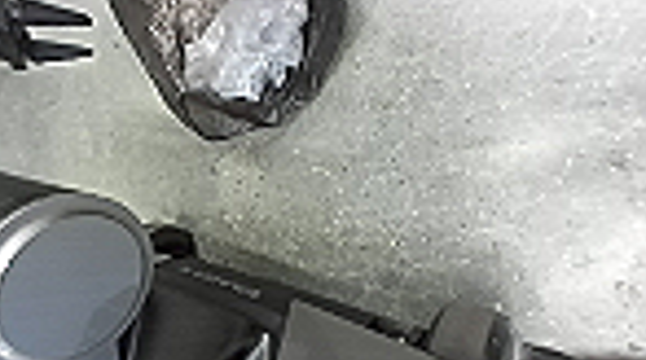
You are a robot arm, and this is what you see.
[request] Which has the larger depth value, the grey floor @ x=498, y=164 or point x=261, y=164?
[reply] Point x=261, y=164
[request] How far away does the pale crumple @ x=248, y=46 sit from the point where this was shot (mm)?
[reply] 511 millimeters
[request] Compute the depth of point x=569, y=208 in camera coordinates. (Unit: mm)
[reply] 428 millimeters
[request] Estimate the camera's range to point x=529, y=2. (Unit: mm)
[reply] 431 millimeters
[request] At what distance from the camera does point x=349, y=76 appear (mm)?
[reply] 563 millimeters
